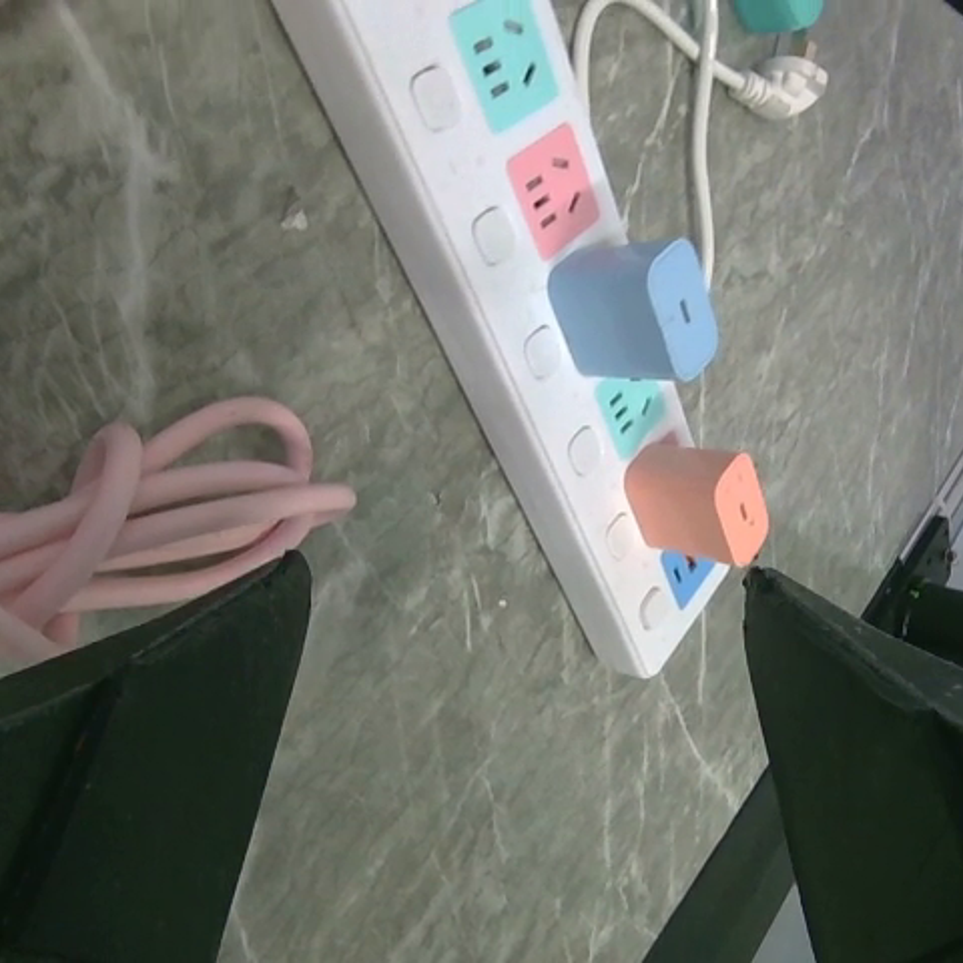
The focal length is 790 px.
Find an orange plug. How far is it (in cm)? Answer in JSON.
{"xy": [699, 502], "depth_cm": 28.4}
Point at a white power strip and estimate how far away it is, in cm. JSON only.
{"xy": [448, 99], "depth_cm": 22.2}
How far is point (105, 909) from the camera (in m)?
0.084
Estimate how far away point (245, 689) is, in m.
0.120
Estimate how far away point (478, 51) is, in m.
0.227
